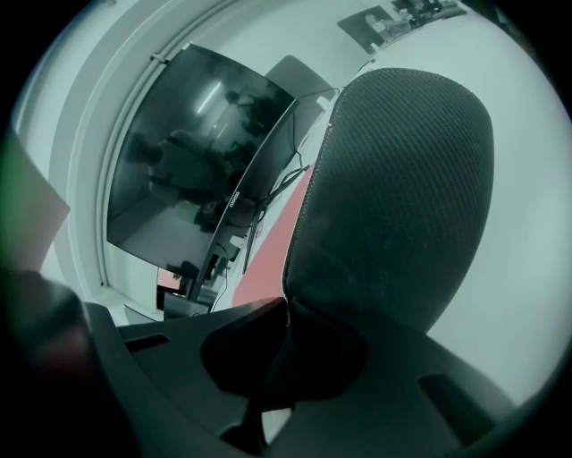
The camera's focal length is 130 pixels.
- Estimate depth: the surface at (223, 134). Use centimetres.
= 26.2
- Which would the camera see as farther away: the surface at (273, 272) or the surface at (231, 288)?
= surface at (231, 288)
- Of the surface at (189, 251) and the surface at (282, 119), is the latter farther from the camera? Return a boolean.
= false
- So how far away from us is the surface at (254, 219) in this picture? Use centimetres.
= 41.8
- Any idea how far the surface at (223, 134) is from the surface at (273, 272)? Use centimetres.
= 32.6
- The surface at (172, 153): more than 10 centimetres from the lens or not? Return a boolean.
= true
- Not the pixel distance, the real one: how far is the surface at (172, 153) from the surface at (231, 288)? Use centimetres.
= 43.5
